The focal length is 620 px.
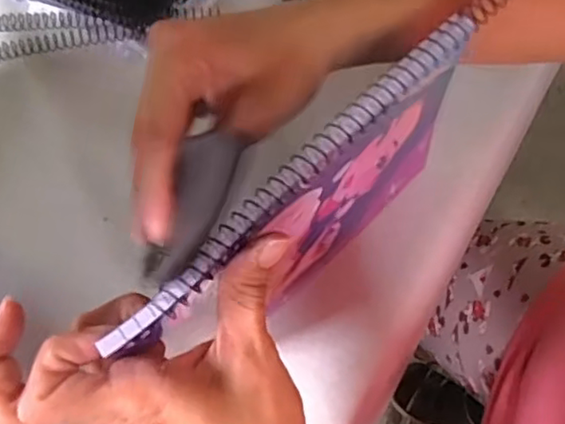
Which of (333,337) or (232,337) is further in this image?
(333,337)

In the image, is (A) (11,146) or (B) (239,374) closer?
(B) (239,374)

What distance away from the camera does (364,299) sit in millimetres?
359

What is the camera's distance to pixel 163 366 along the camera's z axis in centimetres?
22.6

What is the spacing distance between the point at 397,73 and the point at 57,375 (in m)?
0.170

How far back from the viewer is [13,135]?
16.97 inches

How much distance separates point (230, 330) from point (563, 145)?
1.161m

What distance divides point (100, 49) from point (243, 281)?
0.903 feet

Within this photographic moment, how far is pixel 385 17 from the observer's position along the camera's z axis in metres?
0.280

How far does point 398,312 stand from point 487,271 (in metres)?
0.204

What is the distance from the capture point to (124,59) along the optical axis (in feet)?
1.440

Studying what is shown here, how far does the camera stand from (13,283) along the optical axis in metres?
0.389

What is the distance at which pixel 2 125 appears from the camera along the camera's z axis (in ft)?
1.427

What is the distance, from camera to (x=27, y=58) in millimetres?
446

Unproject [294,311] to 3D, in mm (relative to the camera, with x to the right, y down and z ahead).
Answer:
(7, 57, 357)

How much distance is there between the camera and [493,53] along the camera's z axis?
13.35 inches

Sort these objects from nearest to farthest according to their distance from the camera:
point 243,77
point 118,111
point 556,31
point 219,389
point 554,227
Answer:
point 219,389 < point 243,77 < point 556,31 < point 118,111 < point 554,227

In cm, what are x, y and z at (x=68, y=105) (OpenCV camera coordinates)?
(-14.8, -7.4, 43.3)

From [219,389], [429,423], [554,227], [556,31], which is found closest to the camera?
[219,389]

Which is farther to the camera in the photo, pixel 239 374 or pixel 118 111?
pixel 118 111

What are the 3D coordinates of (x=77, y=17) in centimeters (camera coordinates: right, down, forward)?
(-14.9, -14.1, 45.2)

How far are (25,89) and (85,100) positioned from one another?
0.045 m

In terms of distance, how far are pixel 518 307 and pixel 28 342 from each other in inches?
14.27
